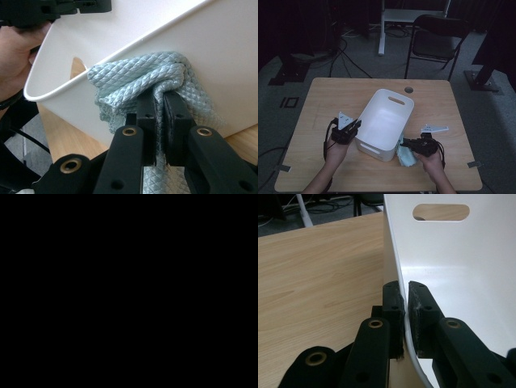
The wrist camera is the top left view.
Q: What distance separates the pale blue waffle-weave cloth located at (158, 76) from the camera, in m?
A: Looks like 0.090 metres.
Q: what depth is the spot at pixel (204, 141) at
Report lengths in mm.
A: It's about 63 millimetres away.
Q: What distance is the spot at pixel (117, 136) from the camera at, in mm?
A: About 69 millimetres.
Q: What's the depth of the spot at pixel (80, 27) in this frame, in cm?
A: About 24.1 centimetres.
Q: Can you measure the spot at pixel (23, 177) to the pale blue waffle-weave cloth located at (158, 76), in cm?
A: Around 53.0 centimetres, point to point.
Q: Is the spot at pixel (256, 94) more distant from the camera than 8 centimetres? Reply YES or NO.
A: YES
